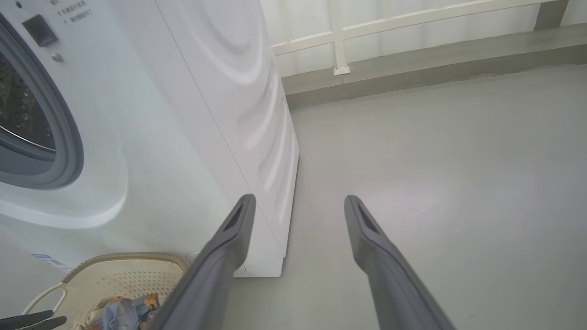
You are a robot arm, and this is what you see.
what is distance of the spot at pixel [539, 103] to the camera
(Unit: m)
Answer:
0.645
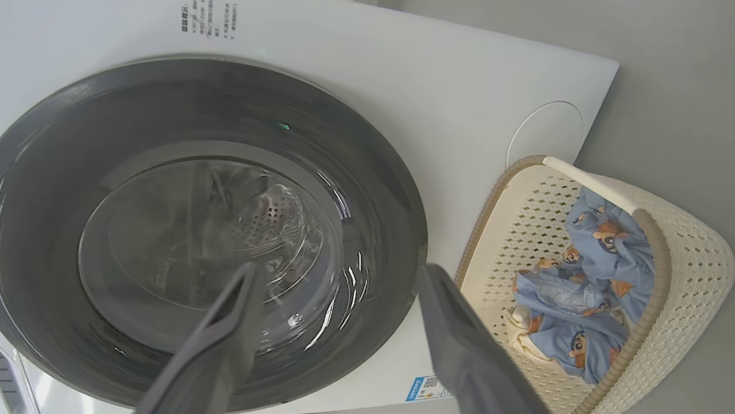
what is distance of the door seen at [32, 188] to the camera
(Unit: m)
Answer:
0.313
